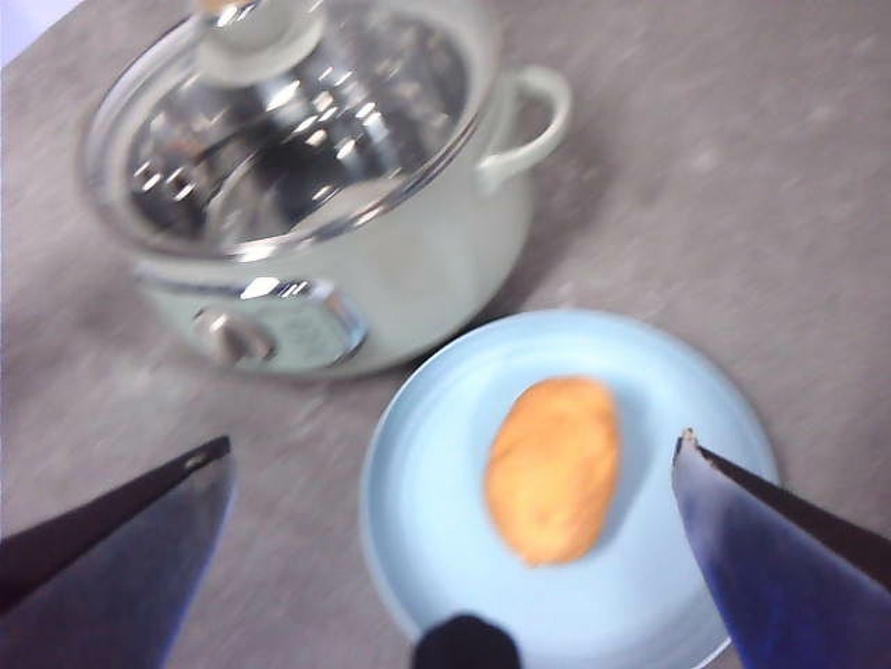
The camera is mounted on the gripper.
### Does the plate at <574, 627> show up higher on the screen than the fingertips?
Nope

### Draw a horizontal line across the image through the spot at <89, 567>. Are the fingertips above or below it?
Above

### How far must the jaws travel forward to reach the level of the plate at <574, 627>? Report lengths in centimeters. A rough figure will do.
11 centimeters

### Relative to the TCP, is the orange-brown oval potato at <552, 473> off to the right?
Yep

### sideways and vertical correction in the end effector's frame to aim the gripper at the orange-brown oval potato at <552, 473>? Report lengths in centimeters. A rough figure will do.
Right: 4 centimeters, then down: 9 centimeters

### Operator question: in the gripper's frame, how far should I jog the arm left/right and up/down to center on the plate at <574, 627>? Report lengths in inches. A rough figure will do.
Right: 2 inches, then down: 6 inches

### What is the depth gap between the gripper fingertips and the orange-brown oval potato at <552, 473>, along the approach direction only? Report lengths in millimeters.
124 millimeters

